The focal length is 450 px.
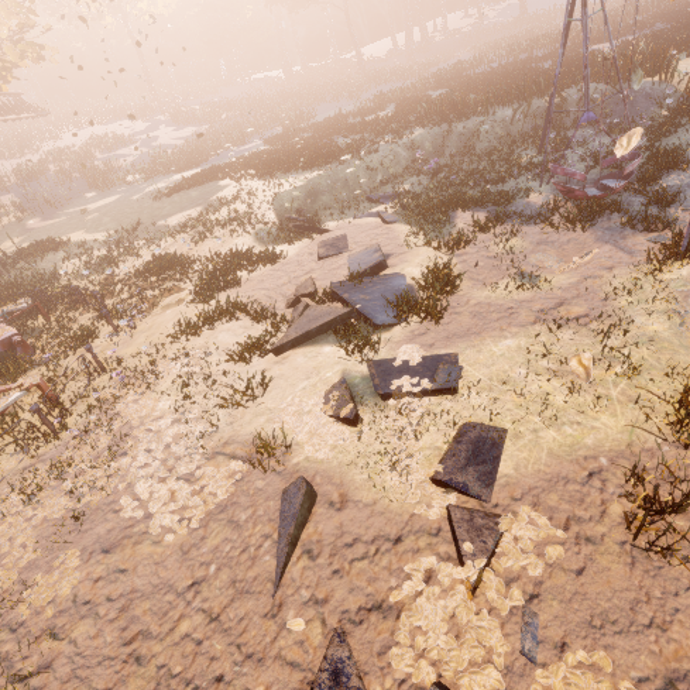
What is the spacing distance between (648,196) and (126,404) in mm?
13052

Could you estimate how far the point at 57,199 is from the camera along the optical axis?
31.8m

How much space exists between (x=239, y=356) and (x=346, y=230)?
714cm

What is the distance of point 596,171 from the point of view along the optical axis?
42.6 ft

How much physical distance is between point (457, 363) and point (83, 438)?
684 cm

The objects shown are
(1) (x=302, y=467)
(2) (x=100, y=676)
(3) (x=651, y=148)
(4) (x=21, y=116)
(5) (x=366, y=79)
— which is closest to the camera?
(2) (x=100, y=676)

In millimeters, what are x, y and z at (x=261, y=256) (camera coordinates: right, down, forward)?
(-2665, -2925, 14553)

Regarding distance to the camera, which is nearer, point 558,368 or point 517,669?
point 517,669

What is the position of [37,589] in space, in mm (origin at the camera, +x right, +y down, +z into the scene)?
(-3805, 2997, 6086)

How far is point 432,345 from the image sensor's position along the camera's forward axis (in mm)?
8369

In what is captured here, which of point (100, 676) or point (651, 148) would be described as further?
point (651, 148)

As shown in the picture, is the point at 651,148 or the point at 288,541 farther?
the point at 651,148

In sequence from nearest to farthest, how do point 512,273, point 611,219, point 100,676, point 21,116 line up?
point 100,676, point 512,273, point 611,219, point 21,116

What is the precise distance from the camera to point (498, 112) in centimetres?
1926

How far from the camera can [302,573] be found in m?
5.53

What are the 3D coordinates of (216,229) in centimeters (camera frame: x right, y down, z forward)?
(-498, -458, 1758)

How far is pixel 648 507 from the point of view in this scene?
4.81 m

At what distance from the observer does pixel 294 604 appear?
5.27m

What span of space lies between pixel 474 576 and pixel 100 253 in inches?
797

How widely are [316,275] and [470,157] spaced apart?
10239 mm

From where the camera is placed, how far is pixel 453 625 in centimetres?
459

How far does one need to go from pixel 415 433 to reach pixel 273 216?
12853 millimetres

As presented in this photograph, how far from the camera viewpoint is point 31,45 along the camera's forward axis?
2683cm
